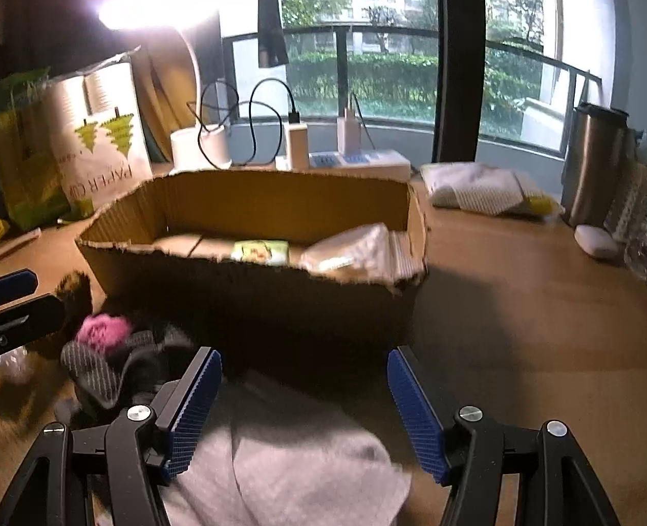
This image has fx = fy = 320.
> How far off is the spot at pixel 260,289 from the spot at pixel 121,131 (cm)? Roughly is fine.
35 cm
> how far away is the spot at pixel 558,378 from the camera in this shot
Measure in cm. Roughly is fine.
16 cm
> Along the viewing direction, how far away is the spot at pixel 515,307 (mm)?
221 mm
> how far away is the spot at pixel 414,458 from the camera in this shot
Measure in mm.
136 mm
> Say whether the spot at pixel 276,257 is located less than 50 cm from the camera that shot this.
yes
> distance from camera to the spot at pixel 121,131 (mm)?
340 mm
